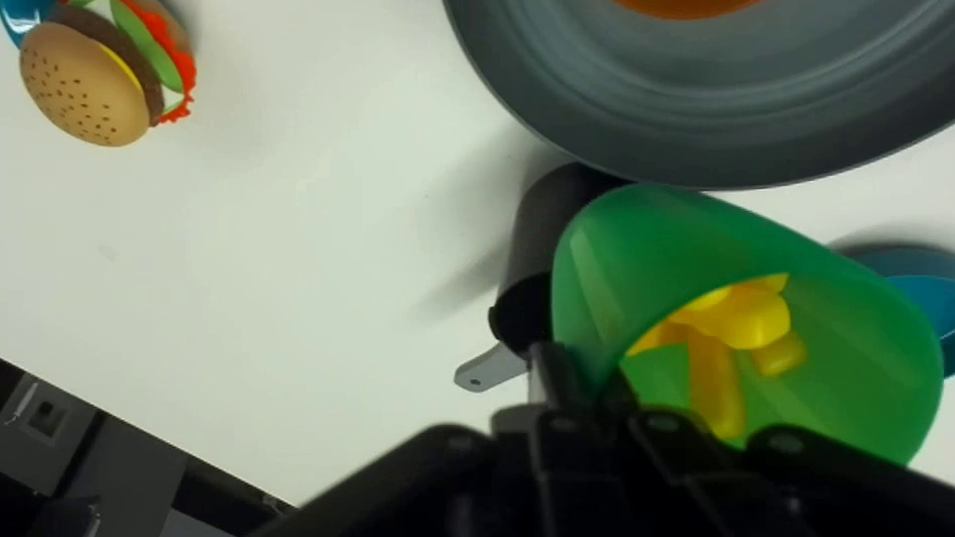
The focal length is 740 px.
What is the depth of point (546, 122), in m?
0.354
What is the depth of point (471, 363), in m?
0.469
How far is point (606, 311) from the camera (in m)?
0.156
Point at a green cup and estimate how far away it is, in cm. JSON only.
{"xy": [658, 243], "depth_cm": 16.2}
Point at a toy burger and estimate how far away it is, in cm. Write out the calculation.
Pixel: (107, 62)
Edges: (66, 131), (158, 1)
Apparent size = sqrt((158 - 66)**2 + (131 - 1)**2) = 159 px
Physical size ~ 7.7 cm
Depth = focal length * physical size / apparent size = 740 * 7.7 / 159 = 35.8 cm
